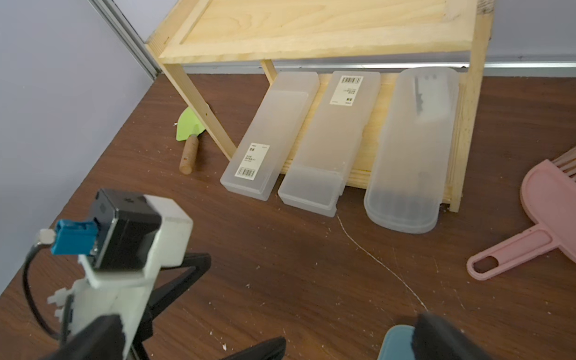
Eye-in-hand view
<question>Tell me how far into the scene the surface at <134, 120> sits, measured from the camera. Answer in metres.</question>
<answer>The surface at <134, 120> sits about 0.710 metres away.</answer>
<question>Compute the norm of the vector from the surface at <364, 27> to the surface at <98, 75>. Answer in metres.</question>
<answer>Just about 0.666 metres.</answer>
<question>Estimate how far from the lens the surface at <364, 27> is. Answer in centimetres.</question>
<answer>The surface at <364, 27> sits about 23.5 centimetres away.</answer>
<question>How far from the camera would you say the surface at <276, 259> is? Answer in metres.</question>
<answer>Roughly 0.416 metres from the viewpoint.</answer>
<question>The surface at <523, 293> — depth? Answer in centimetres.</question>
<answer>32.3 centimetres, roughly.</answer>
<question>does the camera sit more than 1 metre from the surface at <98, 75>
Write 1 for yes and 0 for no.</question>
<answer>0</answer>
